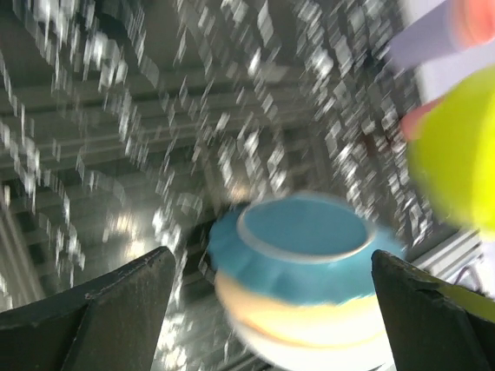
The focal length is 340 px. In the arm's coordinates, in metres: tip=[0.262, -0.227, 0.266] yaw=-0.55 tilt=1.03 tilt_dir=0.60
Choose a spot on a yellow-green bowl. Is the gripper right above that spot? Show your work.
Yellow-green bowl: pixel (478, 168)
Going straight down, the gripper lands at: (139, 235)
Offset right in the image ~ 0.106 m
Offset up in the image ~ 0.044 m
Image right, in the arm's axes = (cos(yaw), sin(yaw)) = (cos(-0.55), sin(-0.55)) = (0.853, -0.523)
Image up, in the arm's axes = (-sin(yaw), cos(yaw)) = (0.523, 0.853)
Move = offset right * image right + offset up * image up = 0.106 * (0.853, -0.523) + 0.044 * (0.523, 0.853) = (0.113, -0.018) m
Target = tip + move = (0.262, -0.227) + (0.113, -0.018) = (0.375, -0.245) m
Length of the move = sqrt(0.113**2 + (-0.018)**2) = 0.114 m
Lined up (within 0.02 m)? 0.114 >= 0.02, so no
